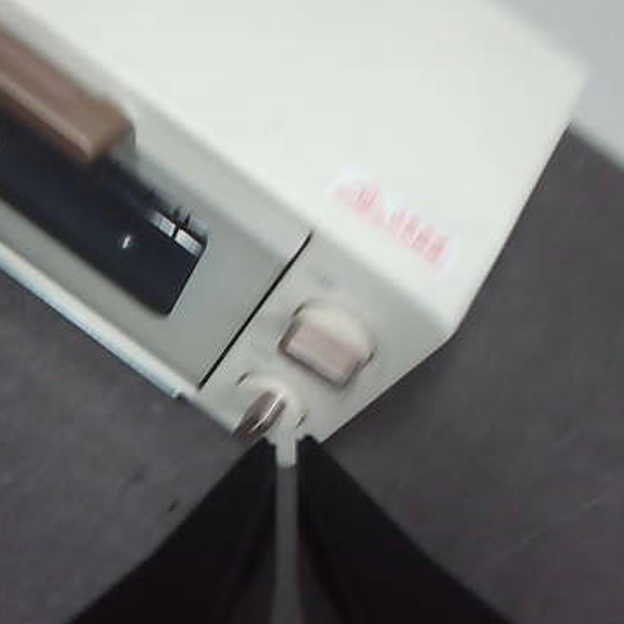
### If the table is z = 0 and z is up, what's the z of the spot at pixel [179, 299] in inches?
About 3.9 inches

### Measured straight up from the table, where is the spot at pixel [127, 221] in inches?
About 4.9 inches

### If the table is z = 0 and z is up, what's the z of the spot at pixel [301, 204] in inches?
About 7.9 inches

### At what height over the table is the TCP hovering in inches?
About 11.8 inches

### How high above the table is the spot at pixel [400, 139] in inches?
About 8.0 inches

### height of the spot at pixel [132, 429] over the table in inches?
About 0.0 inches

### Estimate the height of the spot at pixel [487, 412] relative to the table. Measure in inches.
About 0.0 inches

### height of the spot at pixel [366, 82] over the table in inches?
About 8.0 inches

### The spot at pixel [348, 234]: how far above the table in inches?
About 8.0 inches

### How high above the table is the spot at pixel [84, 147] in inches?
About 7.4 inches

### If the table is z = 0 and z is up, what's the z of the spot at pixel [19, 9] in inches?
About 7.8 inches

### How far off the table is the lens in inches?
About 16.2 inches

